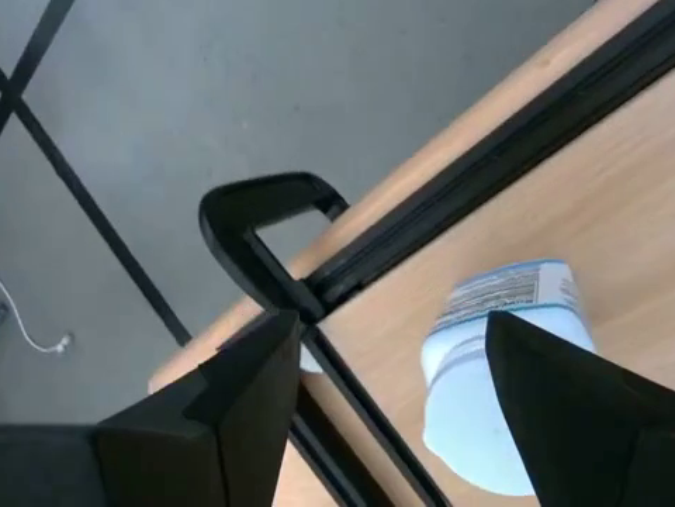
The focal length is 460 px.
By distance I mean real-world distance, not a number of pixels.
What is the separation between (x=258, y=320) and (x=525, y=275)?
0.159 m

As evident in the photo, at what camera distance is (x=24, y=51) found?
1.462m

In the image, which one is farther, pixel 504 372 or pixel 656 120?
pixel 656 120

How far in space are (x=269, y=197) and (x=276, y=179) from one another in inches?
1.17

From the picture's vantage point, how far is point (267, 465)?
0.272 feet

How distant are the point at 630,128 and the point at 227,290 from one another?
4.318 ft

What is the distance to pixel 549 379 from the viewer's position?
0.076 metres

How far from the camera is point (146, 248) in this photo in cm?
146.9

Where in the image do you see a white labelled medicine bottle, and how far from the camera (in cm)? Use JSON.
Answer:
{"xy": [468, 409], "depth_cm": 10.9}

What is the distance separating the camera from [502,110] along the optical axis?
19.5 centimetres

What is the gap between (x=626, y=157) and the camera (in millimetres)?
152

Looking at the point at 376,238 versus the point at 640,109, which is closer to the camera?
the point at 640,109

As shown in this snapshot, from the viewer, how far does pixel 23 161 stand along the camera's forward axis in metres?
1.576

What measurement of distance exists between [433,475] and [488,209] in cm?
13.1

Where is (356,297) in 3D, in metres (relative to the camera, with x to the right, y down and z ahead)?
(0.009, 0.020, 0.208)

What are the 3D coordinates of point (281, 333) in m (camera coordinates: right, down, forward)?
(-0.011, 0.016, 0.093)

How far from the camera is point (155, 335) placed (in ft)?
4.971

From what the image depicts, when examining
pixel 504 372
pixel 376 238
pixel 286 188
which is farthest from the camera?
pixel 286 188
